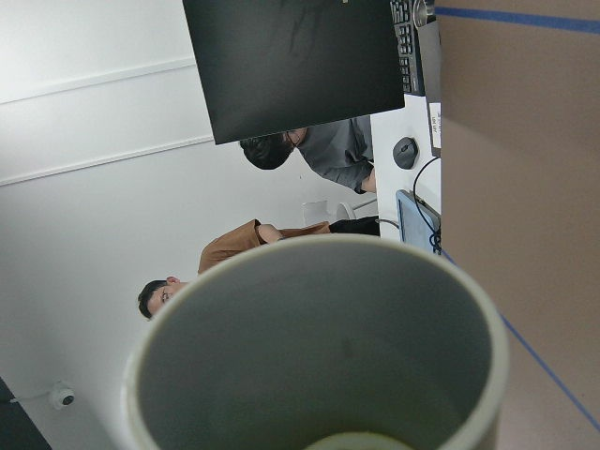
The camera is separated from the monitor at (292, 61) by 668mm.
The estimated distance from the monitor at (292, 61) to the spot at pixel (46, 38) is 2112mm.
The spot at pixel (398, 366) is at a depth of 149mm.
